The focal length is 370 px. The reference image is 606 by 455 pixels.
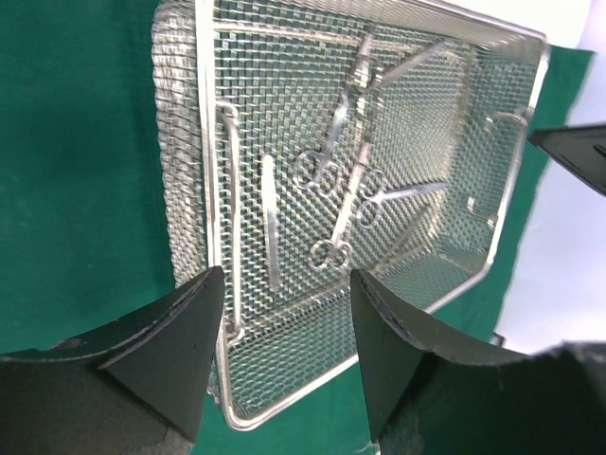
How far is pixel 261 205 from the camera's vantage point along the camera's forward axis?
0.844 ft

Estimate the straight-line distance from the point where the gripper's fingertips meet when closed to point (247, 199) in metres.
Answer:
0.110

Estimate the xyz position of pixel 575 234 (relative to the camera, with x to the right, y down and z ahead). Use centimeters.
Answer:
(52.3, 0.5, 70.1)

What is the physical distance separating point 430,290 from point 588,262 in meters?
0.522

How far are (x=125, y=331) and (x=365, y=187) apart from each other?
269 millimetres

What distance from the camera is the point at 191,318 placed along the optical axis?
0.105m

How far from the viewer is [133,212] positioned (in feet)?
0.669

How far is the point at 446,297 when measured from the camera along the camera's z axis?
37.1 centimetres

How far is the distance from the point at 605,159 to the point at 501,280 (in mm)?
468

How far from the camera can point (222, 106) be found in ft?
0.702

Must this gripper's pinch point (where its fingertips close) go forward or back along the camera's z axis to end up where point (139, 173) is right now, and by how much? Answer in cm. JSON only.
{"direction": "forward", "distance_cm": 5.0}

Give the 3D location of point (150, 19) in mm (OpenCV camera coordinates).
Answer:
(-73, -102, 178)

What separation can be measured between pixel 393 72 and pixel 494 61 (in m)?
0.137

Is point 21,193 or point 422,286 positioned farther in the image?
point 422,286

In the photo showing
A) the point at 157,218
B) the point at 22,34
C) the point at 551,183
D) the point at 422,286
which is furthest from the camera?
the point at 551,183

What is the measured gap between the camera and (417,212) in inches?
15.89

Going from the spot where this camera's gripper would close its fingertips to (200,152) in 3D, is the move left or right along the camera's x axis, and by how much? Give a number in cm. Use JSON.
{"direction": "left", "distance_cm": 3.7}

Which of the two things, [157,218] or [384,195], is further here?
[384,195]

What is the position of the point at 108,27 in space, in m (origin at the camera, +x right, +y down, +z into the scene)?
(-0.088, -0.093, 0.168)

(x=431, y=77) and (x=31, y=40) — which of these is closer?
(x=31, y=40)

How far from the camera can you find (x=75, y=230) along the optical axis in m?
0.188

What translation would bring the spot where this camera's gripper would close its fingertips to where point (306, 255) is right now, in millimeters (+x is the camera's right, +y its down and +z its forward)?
(9, 2, 157)

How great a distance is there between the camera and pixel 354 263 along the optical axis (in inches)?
14.03

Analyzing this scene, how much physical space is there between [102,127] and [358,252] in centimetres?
24.0

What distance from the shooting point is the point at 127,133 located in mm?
189

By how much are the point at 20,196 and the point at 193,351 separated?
12.5cm

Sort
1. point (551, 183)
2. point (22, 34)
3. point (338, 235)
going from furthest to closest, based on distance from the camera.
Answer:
point (551, 183) > point (338, 235) > point (22, 34)
